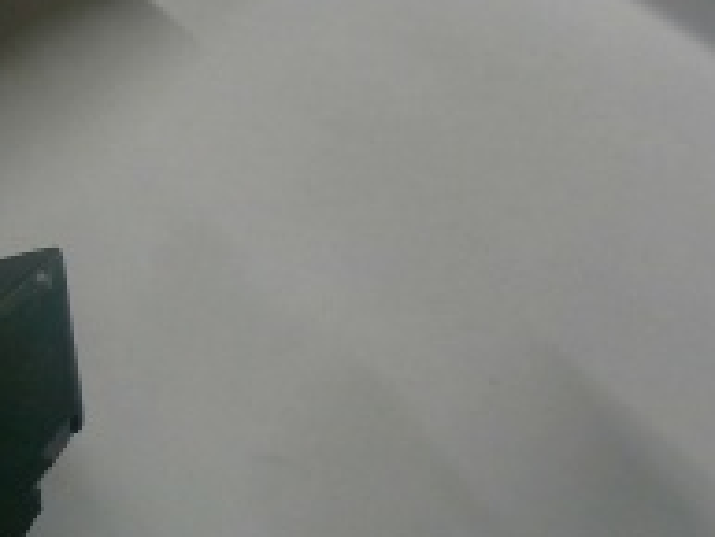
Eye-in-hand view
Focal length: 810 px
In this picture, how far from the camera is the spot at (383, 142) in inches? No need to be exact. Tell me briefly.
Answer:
6 inches, roughly.
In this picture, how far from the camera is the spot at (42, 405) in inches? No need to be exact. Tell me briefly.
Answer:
3 inches, roughly.
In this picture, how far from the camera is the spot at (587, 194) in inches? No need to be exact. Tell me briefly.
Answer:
6 inches, roughly.
